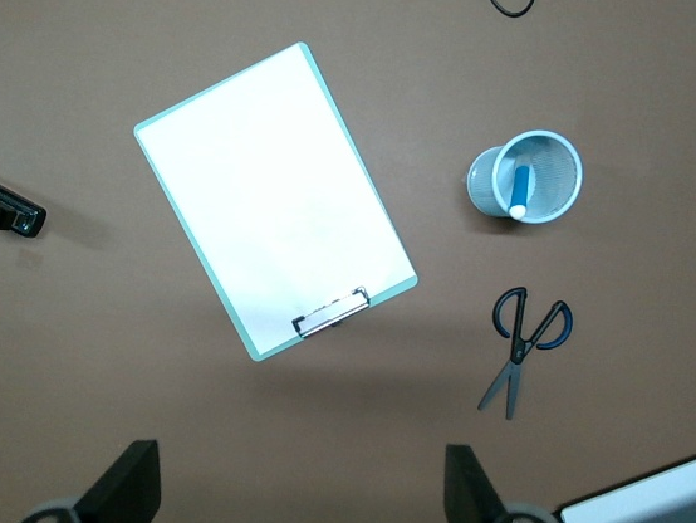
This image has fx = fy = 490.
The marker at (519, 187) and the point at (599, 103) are 7.0 inches apart.
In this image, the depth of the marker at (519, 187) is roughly 19.7 inches.
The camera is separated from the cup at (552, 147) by 19.7 inches.
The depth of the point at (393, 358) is 23.2 inches.
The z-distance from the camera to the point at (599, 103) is 22.6 inches.
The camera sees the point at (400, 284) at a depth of 22.8 inches.
